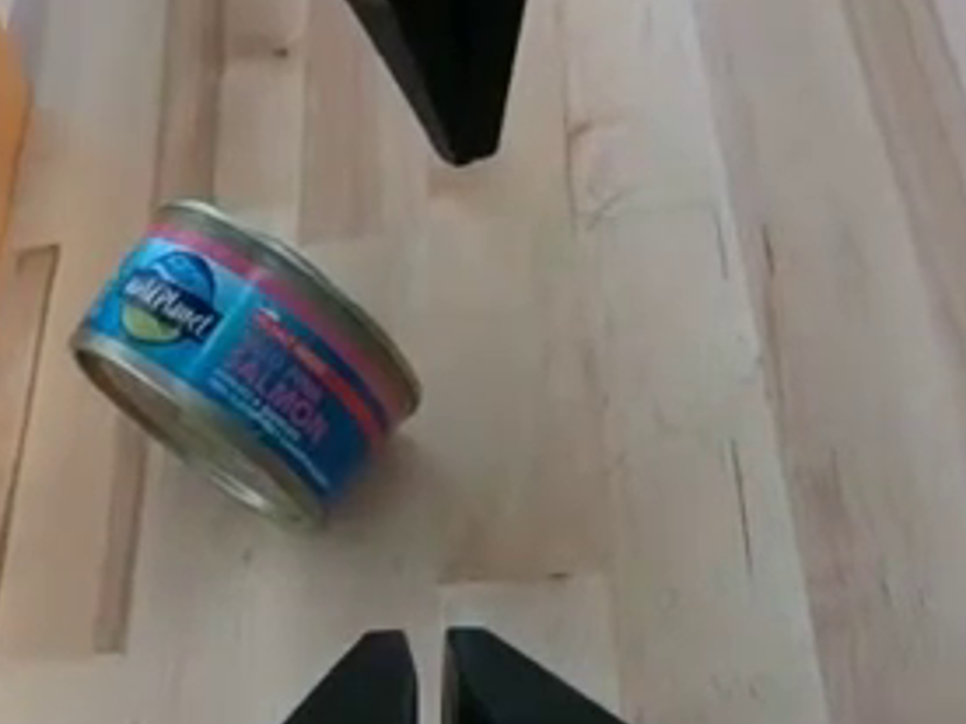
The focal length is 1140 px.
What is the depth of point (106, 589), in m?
0.325
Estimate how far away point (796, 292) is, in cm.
31.1
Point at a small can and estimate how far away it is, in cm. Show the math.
Pixel: (232, 351)
Opposite edges: (128, 263), (364, 460)
Size in the image = √((364 − 128)² + (460 − 263)²) = 307 px
Actual size ≈ 7.4 cm
Depth = focal length × actual size ÷ size in the image = 1140 × 7.4 ÷ 307 = 27.5 cm
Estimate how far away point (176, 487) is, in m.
0.336
